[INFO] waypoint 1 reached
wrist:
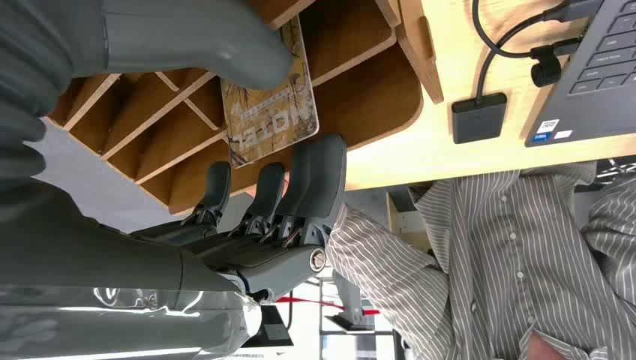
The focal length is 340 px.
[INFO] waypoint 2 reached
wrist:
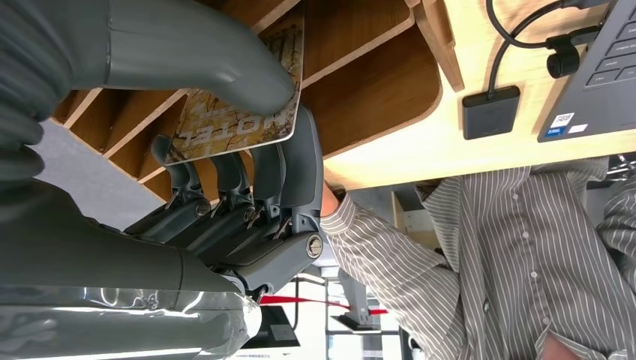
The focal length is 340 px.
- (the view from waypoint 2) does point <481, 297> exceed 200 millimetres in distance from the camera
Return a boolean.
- true
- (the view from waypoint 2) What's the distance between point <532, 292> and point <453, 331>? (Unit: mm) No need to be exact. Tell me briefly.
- Somewhere around 122 millimetres.
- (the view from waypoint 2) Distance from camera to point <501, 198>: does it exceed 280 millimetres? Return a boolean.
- true
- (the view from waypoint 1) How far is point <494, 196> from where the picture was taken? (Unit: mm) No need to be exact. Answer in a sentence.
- I'd say 550 millimetres.
